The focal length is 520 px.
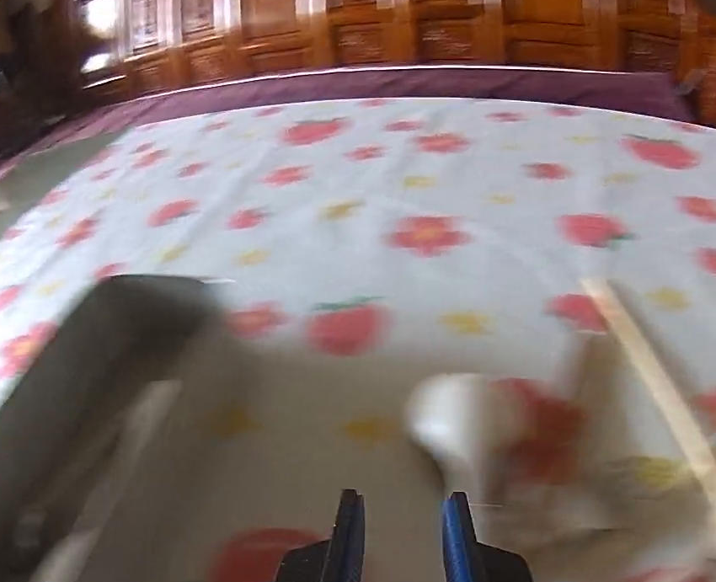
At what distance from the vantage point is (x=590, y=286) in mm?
312

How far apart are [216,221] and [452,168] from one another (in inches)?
8.54

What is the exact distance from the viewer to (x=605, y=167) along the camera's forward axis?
1.436ft

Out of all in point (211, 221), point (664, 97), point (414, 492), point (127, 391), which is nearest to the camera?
point (414, 492)

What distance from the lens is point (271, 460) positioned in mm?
250

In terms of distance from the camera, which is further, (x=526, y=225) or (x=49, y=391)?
(x=526, y=225)

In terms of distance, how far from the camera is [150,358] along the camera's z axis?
0.326 metres

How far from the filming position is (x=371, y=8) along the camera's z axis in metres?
1.181

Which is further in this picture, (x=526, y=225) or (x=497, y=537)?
(x=526, y=225)

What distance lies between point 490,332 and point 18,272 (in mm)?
495

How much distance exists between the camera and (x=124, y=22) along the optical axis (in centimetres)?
144.4

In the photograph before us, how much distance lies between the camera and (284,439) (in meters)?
0.259

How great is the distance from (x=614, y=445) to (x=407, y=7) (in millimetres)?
1216

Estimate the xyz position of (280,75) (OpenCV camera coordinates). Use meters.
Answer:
(-0.212, -0.579, 1.291)

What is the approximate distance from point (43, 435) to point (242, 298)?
0.541 ft

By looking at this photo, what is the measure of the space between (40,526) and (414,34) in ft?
4.113

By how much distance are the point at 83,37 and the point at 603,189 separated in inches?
72.46

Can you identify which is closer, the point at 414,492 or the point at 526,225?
the point at 414,492

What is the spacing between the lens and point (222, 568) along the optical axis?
20.7 centimetres

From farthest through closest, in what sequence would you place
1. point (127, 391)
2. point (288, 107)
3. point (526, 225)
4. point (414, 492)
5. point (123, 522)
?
point (288, 107)
point (526, 225)
point (127, 391)
point (414, 492)
point (123, 522)

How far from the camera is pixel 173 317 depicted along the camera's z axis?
321mm

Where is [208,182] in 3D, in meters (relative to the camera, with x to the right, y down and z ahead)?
(-0.159, -0.119, 0.533)

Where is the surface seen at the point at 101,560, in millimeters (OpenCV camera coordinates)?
(-109, 104, 173)
